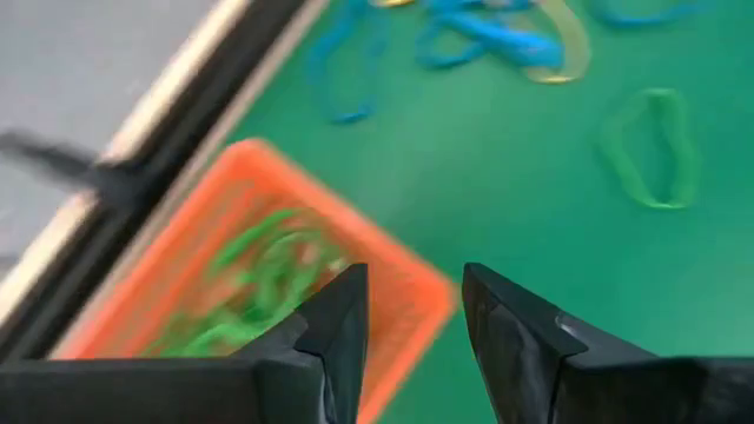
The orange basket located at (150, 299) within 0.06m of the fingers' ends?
no
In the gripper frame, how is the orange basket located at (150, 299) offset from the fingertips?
0.116m to the left / 0.040m down / 0.052m forward
